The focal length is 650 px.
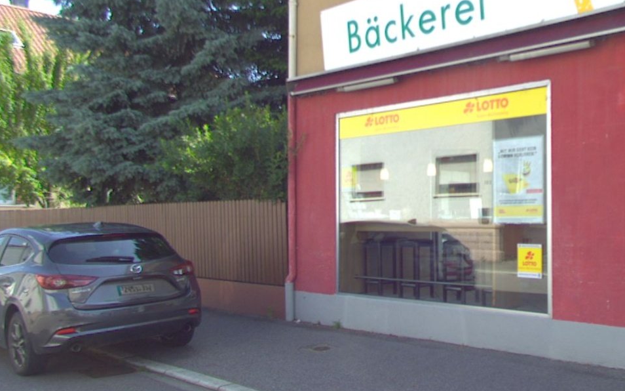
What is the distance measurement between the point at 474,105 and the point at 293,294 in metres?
3.68

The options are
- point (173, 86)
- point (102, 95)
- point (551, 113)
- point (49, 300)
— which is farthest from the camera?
point (173, 86)

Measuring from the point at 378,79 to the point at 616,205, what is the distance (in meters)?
3.18

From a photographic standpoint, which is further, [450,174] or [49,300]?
[450,174]

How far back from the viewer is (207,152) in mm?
9322

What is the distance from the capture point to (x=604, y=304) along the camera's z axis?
5594mm

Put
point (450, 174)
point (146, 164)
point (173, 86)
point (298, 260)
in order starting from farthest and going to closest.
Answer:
point (173, 86)
point (146, 164)
point (450, 174)
point (298, 260)

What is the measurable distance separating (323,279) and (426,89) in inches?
112

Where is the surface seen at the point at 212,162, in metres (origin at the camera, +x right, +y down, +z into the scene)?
(-1.35, -0.45, 9.49)

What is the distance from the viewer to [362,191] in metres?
8.37

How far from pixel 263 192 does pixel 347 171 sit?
5.17 ft

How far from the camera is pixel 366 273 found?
8704mm

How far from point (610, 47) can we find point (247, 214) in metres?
5.90

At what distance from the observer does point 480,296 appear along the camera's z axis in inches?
309

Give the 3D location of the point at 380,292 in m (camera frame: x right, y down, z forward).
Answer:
(0.89, 1.20, 8.33)

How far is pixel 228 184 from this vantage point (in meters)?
10.1

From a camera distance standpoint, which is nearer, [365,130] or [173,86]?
[365,130]

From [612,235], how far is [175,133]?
8103 millimetres

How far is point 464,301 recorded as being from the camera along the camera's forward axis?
7.07 m

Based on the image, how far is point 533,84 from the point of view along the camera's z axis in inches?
247

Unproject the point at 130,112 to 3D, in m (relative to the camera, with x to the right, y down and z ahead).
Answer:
(-3.06, -1.38, 11.90)

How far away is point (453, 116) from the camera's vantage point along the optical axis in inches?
277

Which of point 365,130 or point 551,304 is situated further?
point 365,130
